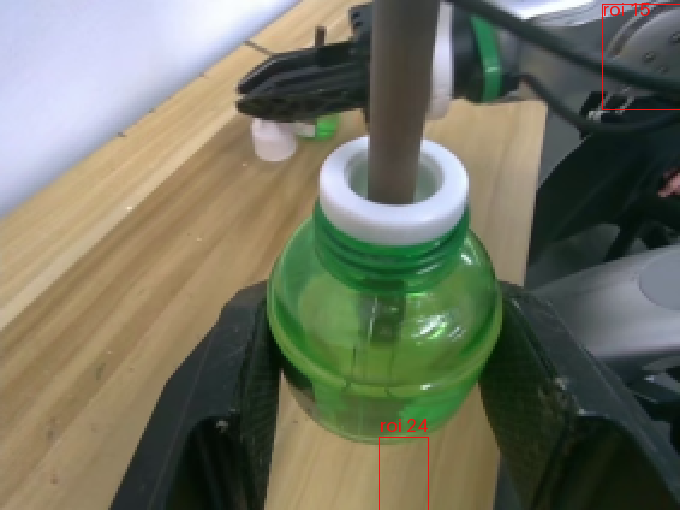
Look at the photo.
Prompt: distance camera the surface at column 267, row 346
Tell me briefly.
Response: Roughly 73 millimetres.

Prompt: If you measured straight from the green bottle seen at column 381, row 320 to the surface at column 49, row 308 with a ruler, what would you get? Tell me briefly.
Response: Straight line: 195 millimetres.

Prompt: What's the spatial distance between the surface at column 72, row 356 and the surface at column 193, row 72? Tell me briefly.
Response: approx 266 millimetres

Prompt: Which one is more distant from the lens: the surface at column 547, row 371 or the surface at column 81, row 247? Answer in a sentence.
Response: I'd go with the surface at column 81, row 247.

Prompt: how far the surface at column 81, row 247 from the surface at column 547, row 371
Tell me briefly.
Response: Around 231 millimetres.

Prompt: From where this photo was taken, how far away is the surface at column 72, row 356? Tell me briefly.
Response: Approximately 185 millimetres.

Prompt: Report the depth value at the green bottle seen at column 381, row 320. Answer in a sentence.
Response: I'd say 66 millimetres.

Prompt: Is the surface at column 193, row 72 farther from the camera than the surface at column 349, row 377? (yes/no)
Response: Yes

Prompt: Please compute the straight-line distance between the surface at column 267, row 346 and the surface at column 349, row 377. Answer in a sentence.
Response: I get 16 millimetres.

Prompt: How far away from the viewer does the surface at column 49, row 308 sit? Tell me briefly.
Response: Looks like 196 millimetres.

